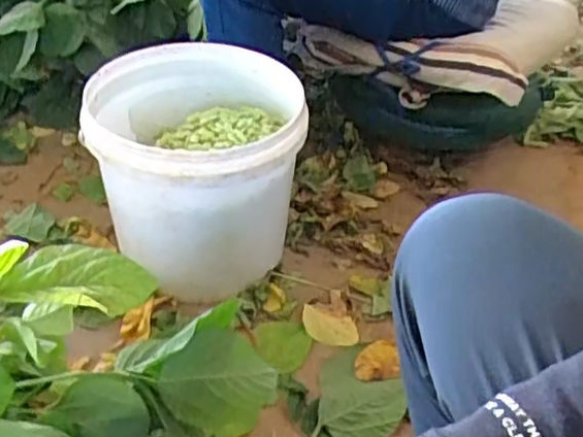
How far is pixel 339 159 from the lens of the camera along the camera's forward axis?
1.167m

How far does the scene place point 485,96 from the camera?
1005 millimetres

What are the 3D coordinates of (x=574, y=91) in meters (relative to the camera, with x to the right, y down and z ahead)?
(0.548, -0.247, 1.308)

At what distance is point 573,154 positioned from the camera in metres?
1.225

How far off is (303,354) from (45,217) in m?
0.436

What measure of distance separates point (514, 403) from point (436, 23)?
31.95 inches

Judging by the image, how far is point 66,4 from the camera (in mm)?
1139

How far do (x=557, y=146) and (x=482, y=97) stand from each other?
0.307 metres

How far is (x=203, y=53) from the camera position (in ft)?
3.148

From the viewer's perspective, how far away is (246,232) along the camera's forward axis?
2.867ft

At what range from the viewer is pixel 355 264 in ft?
3.307

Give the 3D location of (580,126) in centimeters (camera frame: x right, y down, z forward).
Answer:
(53.8, -17.2, 125.8)

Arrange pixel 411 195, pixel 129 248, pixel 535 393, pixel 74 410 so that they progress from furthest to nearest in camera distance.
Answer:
pixel 411 195 → pixel 129 248 → pixel 74 410 → pixel 535 393

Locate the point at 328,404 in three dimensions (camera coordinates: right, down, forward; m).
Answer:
(0.043, 0.215, 0.792)

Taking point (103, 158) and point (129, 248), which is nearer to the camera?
point (103, 158)

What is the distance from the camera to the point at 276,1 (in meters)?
0.972

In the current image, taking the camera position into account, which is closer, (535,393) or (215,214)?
(535,393)

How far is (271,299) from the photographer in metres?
0.936

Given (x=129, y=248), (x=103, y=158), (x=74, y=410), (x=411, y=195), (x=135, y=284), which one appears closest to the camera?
(x=135, y=284)

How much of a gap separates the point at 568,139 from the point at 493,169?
195 mm

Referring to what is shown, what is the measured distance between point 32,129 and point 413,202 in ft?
2.258

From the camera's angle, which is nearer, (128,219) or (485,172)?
(128,219)

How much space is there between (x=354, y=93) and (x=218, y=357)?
0.670 meters
